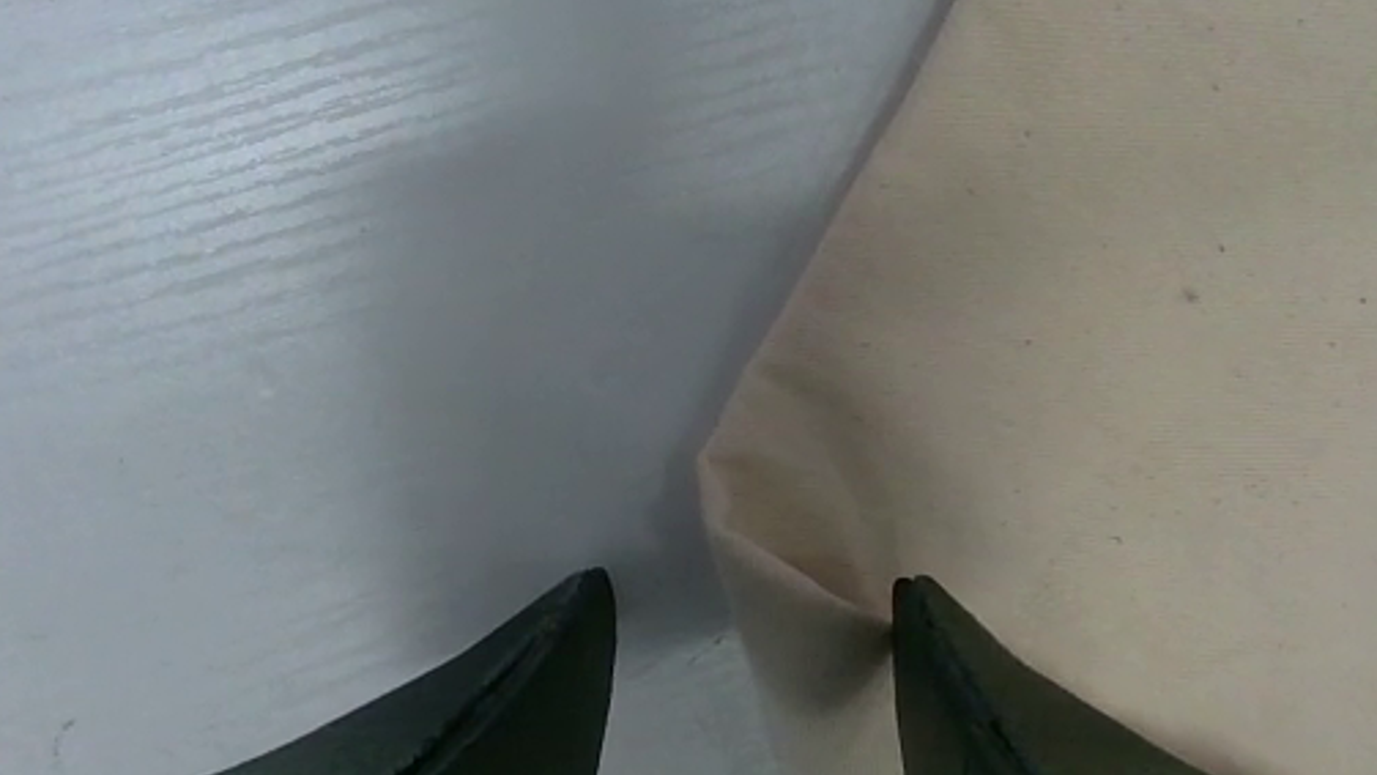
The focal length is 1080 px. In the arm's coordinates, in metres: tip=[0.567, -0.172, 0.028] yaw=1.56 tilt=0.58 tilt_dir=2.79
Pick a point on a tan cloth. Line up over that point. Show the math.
Tan cloth: at (1225, 332)
Spot straight below the gripper: (749, 578)
Error right in the picture ≈ 0.070 m
Error up in the picture ≈ 0.033 m
Picture right, in the arm's axes = (cos(yaw), sin(yaw)) = (cos(1.56), sin(1.56)) = (0.011, 1.000)
Picture up, in the arm's axes = (-sin(yaw), cos(yaw)) = (-1.000, 0.011)
Move = error right × picture right + error up × picture up = 0.070 × (0.011, 1.000) + 0.033 × (-1.000, 0.011) = (-0.032, 0.070) m
New position = tip + move = (0.567, -0.172) + (-0.032, 0.070) = (0.535, -0.102) m
Distance to move = √((-0.032)² + 0.070²) = 0.077 m
Already lined up (within 0.02 m)? 0.077 ≥ 0.02, so no
